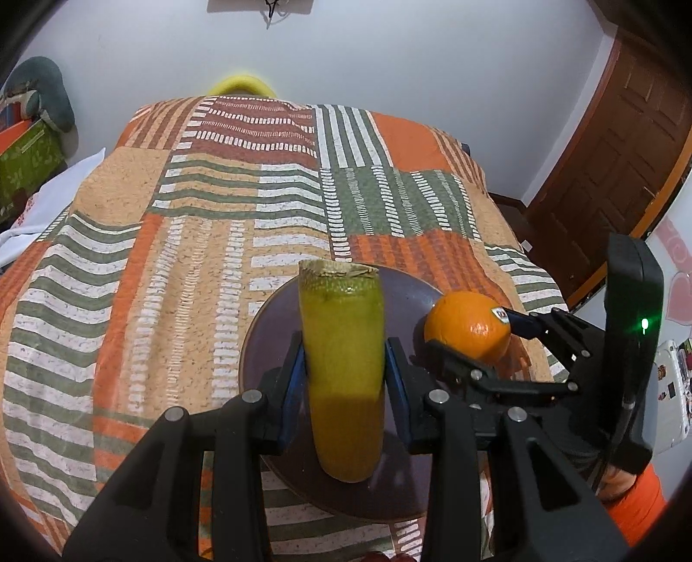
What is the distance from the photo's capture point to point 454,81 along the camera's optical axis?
976 mm

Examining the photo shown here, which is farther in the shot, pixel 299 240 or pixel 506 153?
pixel 506 153

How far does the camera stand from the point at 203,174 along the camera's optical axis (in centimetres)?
25.1

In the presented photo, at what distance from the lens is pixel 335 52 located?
0.804 meters

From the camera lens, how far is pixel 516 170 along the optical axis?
5.078 ft

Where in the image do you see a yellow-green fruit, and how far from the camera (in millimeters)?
(341,367), 98 millimeters

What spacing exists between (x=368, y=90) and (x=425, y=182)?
0.959 m

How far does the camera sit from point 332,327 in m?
0.096

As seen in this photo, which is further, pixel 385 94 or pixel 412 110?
pixel 412 110

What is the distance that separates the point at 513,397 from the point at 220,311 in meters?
0.194

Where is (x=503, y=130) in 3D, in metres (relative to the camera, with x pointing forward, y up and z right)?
(1.247, 0.914, 0.962)

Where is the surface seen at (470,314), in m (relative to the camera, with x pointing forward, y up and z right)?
(0.169, -0.025, 0.085)

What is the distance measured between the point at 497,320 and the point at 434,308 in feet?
0.156

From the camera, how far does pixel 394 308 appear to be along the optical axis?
207 mm

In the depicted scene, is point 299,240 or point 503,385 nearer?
point 503,385

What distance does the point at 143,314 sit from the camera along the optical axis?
0.148 m

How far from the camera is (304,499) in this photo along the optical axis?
0.099m

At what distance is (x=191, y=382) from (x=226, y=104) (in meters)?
0.409
